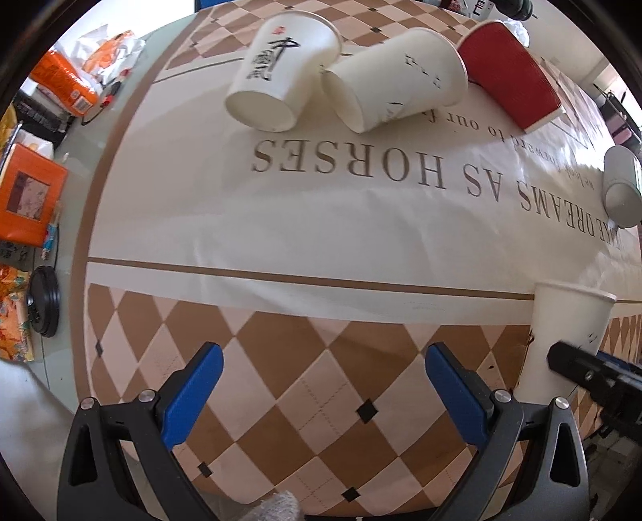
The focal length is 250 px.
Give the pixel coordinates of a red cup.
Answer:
[510,72]

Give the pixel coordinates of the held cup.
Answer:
(560,314)

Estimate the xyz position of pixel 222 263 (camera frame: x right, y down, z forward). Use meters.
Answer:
(-0.070, -0.005, 0.161)

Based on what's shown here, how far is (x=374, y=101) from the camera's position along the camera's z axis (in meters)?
0.13

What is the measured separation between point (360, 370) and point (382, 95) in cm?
17.8

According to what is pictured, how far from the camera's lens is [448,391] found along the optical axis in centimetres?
8.6

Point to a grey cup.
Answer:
(619,184)

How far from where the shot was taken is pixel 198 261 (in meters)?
0.16

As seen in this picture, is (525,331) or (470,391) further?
(525,331)

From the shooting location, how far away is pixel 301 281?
0.518 feet

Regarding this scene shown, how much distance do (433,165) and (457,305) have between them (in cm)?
10.7

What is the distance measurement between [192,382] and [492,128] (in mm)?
300

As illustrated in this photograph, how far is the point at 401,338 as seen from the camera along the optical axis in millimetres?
152

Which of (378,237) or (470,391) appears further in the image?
(378,237)

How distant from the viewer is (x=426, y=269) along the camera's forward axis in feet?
0.51

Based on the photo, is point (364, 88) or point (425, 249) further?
point (425, 249)

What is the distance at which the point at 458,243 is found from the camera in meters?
0.16

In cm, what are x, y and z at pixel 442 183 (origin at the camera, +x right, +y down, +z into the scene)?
(9.1, -6.7, 16.3)

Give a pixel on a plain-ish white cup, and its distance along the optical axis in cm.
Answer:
(393,80), 11.7 cm

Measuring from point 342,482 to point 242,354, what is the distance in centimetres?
13.0

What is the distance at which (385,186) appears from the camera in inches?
6.43
